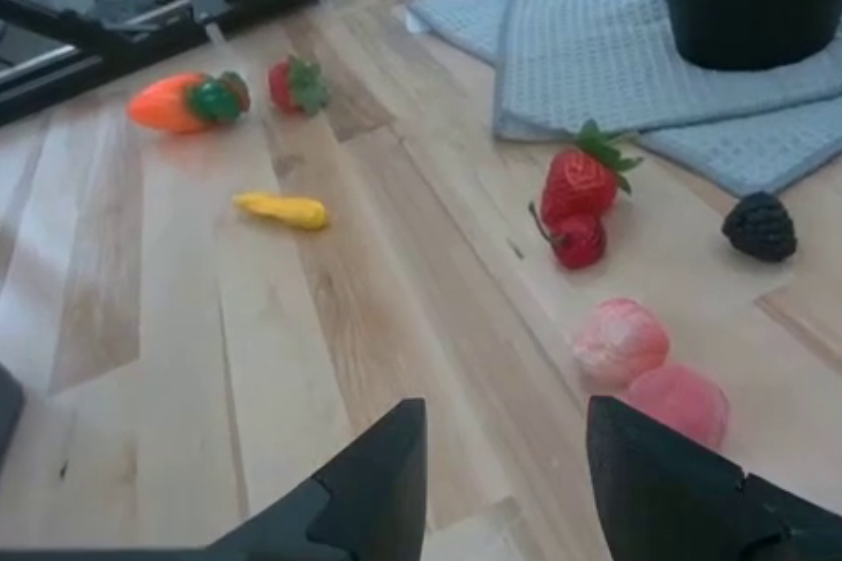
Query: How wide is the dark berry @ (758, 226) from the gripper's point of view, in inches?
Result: approximately 1.1 in
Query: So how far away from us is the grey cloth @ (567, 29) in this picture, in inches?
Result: approximately 15.7 in
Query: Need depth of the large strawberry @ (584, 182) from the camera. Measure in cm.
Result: approximately 25.8 cm
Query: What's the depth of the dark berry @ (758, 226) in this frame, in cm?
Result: approximately 22.7 cm
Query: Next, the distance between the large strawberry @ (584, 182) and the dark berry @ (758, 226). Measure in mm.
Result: approximately 70 mm
